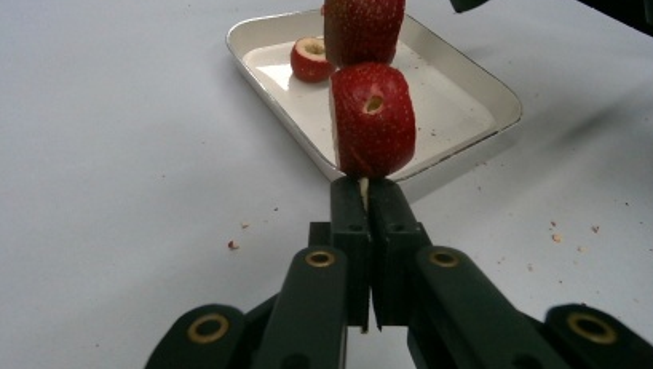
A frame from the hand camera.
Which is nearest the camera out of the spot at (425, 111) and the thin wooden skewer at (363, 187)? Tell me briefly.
the thin wooden skewer at (363, 187)
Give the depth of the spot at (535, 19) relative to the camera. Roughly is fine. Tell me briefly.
37 centimeters, roughly.
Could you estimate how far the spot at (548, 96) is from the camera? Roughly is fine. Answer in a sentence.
It's roughly 27 centimeters from the lens.
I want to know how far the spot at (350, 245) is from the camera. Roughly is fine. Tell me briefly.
About 8 centimeters.
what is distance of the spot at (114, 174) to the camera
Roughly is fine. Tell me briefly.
15 centimeters from the camera.
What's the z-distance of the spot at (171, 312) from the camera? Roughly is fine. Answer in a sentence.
The spot at (171, 312) sits about 12 centimeters away.
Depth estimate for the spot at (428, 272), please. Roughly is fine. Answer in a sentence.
It's 7 centimeters away.
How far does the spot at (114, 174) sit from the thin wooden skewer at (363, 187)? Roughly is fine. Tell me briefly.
Looks like 12 centimeters.
